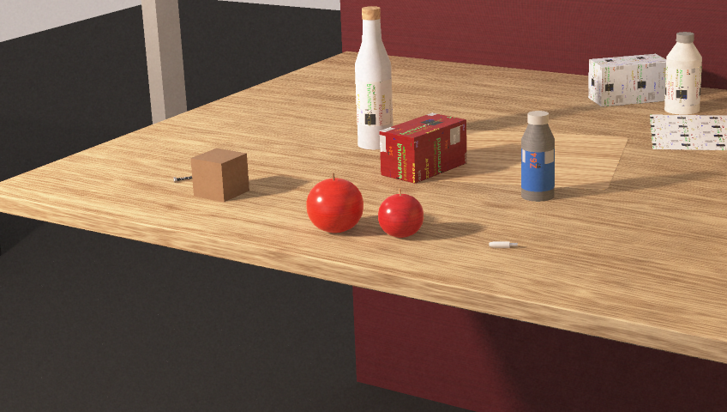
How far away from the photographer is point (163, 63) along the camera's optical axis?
470.6 cm

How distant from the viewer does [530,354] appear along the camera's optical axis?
291.9 cm

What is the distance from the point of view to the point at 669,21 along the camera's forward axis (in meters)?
2.525

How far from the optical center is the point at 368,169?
212.3 centimetres

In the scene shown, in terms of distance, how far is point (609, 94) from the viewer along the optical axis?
2419 millimetres

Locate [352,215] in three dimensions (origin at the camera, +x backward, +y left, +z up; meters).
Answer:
(-1.825, 0.015, -0.013)

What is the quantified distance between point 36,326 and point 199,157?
1745 millimetres

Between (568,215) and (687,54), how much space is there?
1.937 feet

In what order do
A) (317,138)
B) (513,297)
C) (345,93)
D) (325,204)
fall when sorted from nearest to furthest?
1. (513,297)
2. (325,204)
3. (317,138)
4. (345,93)

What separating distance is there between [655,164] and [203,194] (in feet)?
2.306

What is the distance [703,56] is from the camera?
2.509m

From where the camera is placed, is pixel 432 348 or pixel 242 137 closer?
pixel 242 137

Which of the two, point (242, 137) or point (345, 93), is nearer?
point (242, 137)

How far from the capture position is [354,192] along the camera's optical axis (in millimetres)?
1829

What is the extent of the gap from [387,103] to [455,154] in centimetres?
17.2

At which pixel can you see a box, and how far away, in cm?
[627,80], 241.6 cm

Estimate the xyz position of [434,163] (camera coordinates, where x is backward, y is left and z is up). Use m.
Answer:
(-2.069, -0.109, 0.066)

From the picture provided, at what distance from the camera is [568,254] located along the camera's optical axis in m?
1.745
